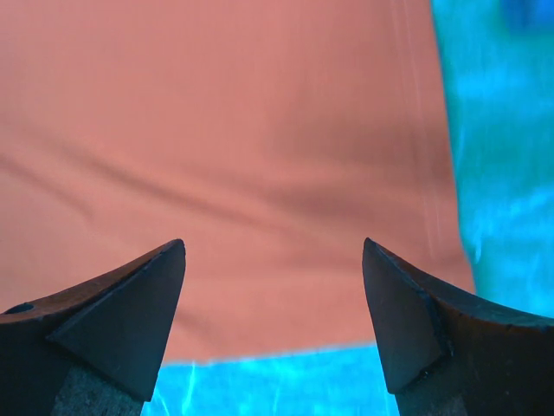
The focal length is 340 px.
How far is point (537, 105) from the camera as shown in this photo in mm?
163

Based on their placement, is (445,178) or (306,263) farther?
(306,263)

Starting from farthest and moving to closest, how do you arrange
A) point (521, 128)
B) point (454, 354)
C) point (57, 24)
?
point (57, 24) > point (521, 128) > point (454, 354)

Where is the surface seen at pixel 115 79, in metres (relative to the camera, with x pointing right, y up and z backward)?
(-0.102, 0.077, -0.203)

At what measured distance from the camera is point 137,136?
0.706 ft

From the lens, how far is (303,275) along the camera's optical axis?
0.229m

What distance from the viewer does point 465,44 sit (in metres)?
0.160

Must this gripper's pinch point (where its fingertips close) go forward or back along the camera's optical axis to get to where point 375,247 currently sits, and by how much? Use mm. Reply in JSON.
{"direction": "back", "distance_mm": 19}

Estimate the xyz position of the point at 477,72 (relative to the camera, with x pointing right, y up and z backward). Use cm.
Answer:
(9.3, 6.5, -16.3)

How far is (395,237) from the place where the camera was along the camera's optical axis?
20.5 cm

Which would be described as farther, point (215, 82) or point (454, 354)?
point (215, 82)

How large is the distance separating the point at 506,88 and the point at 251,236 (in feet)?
0.536

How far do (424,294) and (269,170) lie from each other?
0.135 metres

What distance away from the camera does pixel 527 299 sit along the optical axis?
20.3 cm

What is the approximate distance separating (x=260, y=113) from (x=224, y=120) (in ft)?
0.075

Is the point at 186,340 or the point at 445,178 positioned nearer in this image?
the point at 445,178

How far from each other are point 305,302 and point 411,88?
0.497 feet

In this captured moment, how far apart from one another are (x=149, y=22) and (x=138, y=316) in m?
0.162

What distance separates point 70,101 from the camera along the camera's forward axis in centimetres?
21.6

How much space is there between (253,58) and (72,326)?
0.510ft

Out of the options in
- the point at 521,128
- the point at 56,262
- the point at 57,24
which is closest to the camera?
the point at 521,128

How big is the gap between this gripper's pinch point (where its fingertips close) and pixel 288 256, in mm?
79

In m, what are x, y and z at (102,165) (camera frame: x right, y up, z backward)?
(-0.124, 0.028, -0.230)

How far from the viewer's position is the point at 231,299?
251 millimetres

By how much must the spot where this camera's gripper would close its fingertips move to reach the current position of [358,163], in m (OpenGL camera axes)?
(0.047, 0.043, -0.043)

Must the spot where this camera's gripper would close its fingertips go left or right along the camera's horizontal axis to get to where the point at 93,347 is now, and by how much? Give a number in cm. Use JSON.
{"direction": "left", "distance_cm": 3.9}

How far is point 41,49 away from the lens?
20.6 centimetres
